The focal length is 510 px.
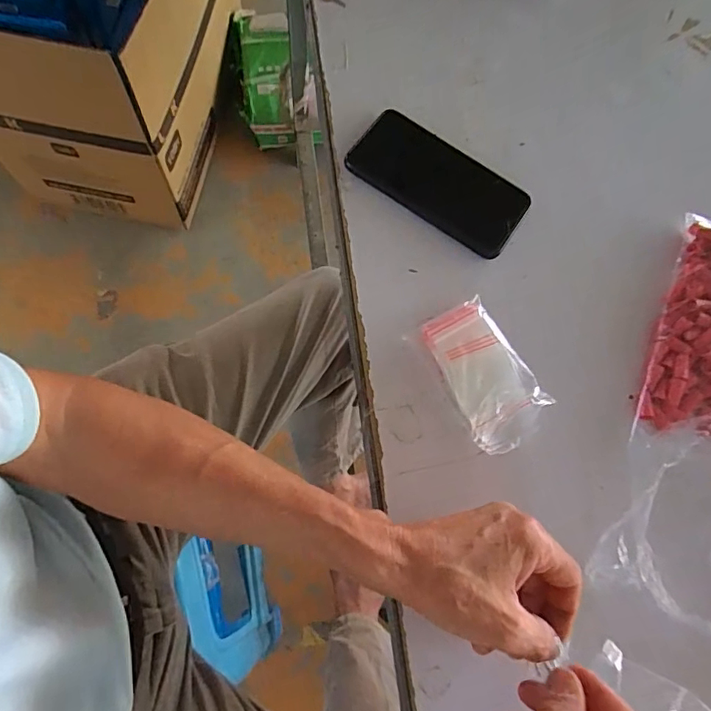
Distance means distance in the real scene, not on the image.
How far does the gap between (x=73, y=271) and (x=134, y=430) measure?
1.098 meters

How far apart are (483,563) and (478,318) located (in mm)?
195

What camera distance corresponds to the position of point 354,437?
0.822m

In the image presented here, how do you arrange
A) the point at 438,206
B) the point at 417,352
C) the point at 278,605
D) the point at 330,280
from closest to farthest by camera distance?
1. the point at 417,352
2. the point at 438,206
3. the point at 330,280
4. the point at 278,605

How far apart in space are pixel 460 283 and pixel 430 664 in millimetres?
286

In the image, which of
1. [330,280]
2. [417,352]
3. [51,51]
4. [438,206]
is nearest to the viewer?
[417,352]

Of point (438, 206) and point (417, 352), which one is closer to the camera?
point (417, 352)

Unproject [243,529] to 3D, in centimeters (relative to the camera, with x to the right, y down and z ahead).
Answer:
(-7.0, 10.8, 31.4)

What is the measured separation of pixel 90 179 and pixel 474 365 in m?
1.074

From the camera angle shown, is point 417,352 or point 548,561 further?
point 417,352

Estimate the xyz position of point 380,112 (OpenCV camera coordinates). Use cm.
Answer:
(2.4, -22.9, 47.7)

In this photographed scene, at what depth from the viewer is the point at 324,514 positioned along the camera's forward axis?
29.8 centimetres

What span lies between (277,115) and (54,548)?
120.8 cm

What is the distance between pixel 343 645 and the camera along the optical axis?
29.00 inches

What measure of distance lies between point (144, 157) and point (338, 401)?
27.43 inches

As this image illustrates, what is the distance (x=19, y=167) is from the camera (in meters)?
1.126

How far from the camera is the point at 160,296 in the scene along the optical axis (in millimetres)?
1230

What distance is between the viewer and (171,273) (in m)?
1.240

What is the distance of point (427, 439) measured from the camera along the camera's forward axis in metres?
0.390

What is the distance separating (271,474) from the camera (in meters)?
0.310

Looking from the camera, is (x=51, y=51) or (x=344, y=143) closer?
(x=344, y=143)

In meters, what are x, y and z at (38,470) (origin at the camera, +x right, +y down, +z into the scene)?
(-0.188, 0.069, 0.301)

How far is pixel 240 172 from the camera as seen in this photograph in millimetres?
1337
